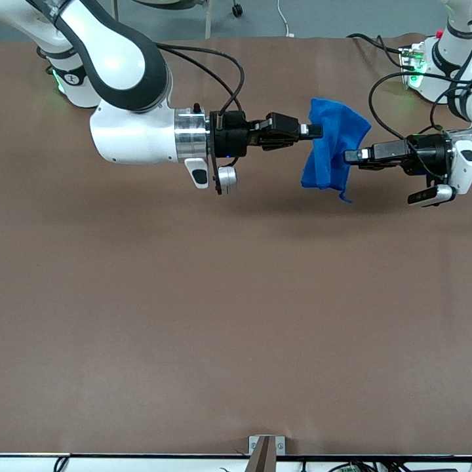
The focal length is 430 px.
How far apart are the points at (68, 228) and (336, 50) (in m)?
0.980
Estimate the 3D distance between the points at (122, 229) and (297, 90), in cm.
66.4
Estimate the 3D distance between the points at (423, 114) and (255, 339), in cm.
82.6
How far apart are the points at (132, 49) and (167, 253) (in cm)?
66.7
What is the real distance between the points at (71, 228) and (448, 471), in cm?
110.7
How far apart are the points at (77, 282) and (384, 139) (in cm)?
93.8
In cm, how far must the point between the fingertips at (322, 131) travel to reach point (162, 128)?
26.0
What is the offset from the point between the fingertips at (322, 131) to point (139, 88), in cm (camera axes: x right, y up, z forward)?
-25.8, 1.7, -15.8
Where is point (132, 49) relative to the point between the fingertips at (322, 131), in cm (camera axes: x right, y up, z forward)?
-26.4, 6.1, -17.2
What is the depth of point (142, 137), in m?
0.647
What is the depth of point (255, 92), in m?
1.301
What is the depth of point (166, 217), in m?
1.173
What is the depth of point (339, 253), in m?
1.127
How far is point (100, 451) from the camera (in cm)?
97.1
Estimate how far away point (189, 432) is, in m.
0.987
